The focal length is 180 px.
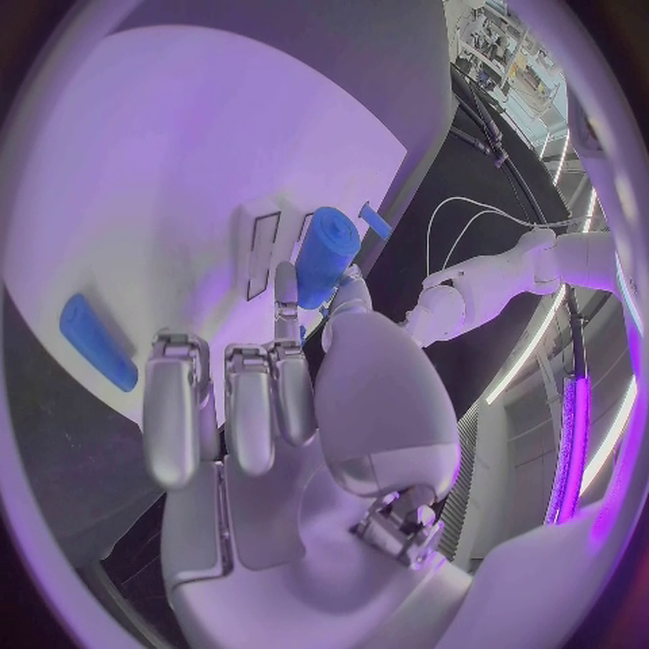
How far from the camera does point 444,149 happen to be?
42.9cm

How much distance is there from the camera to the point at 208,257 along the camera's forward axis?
0.288 feet

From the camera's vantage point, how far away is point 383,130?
13.9cm

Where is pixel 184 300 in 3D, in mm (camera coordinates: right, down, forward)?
(-77, -11, 89)

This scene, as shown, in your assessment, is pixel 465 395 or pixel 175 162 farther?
pixel 465 395

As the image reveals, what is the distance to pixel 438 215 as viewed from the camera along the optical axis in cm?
54.3

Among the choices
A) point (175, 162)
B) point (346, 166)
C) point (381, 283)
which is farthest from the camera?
point (381, 283)

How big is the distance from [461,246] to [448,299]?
46.6 cm

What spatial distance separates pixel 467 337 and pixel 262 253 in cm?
100.3

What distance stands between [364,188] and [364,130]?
0.07 metres

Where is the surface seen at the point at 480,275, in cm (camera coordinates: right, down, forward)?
(30.3, -7.4, 25.5)

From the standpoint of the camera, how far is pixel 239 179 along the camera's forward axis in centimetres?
7.4

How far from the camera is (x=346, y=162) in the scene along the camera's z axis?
0.13 meters

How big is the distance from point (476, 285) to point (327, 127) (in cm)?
33.5

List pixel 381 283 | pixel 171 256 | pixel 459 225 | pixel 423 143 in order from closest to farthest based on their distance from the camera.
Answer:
1. pixel 171 256
2. pixel 423 143
3. pixel 459 225
4. pixel 381 283

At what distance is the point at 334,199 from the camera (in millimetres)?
155

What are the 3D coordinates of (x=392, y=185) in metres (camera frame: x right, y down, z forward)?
(0.135, -0.199, 0.276)

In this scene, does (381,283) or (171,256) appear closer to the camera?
(171,256)

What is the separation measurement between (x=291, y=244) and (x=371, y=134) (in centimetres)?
11.5

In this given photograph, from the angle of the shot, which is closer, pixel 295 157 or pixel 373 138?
pixel 295 157

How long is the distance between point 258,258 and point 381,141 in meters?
0.17

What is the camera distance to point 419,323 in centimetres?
29.6

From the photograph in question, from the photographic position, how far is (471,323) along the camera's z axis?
0.900 feet
